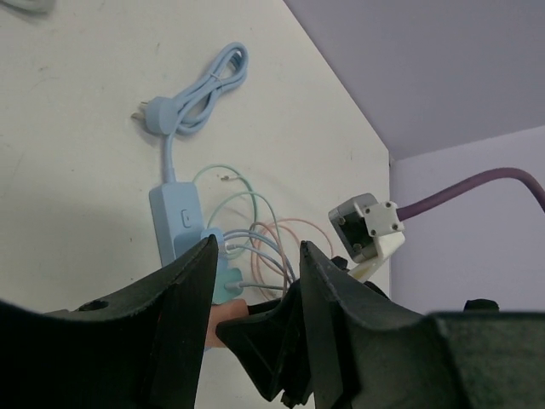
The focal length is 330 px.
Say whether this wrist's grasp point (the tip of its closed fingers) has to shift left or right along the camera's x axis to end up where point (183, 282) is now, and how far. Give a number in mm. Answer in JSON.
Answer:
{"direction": "left", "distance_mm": 19}

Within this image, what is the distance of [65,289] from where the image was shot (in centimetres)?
26.9

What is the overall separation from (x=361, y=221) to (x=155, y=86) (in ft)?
0.927

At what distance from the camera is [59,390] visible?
0.045m

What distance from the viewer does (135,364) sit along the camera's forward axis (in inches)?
2.45

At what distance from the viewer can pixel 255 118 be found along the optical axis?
500 mm

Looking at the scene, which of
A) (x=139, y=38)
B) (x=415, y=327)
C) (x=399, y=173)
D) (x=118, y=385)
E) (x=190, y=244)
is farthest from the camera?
(x=399, y=173)

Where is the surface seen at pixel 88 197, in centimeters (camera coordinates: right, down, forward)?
(-16.3, -0.8, 29.4)

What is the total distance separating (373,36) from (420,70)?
0.142 metres

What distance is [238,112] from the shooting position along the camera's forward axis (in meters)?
0.472

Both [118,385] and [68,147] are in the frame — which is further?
[68,147]

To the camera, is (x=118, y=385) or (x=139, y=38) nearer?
(x=118, y=385)

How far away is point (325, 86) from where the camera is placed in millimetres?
716

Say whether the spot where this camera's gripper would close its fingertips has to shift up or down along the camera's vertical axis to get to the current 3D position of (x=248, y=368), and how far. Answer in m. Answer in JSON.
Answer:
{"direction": "down", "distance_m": 0.110}

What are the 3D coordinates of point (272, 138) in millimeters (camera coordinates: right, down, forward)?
(3, -108, 529)

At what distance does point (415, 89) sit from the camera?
2.594ft

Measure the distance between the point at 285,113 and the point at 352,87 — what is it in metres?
0.332

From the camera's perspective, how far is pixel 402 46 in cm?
69.4

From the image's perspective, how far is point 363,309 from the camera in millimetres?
75

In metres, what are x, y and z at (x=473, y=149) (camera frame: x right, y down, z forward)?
(0.560, -0.159, 0.916)

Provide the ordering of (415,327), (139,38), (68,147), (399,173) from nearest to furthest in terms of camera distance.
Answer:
(415,327)
(68,147)
(139,38)
(399,173)

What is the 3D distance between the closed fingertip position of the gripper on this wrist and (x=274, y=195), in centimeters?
36.4

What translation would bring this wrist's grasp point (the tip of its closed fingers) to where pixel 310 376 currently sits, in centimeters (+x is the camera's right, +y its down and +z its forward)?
(3.3, 9.7, 7.6)

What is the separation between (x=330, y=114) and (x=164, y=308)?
0.690 meters

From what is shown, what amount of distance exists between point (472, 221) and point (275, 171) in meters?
0.609

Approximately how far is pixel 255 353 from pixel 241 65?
0.367 meters
